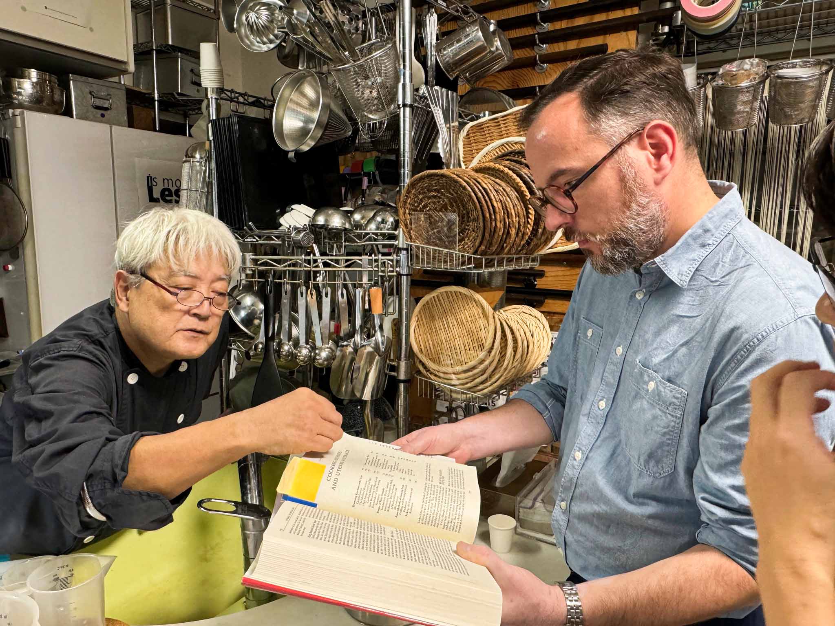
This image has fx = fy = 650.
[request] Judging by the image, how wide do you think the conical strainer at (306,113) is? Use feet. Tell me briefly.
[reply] The conical strainer at (306,113) is approximately 0.6 ft in width.
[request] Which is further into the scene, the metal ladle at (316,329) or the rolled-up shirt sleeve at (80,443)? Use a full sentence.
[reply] Checking the metal ladle at (316,329) against the rolled-up shirt sleeve at (80,443), the farther from the camera turns out to be the metal ladle.
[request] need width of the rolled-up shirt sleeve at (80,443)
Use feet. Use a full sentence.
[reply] In reality, the rolled-up shirt sleeve at (80,443) is 0.6 ft wide.
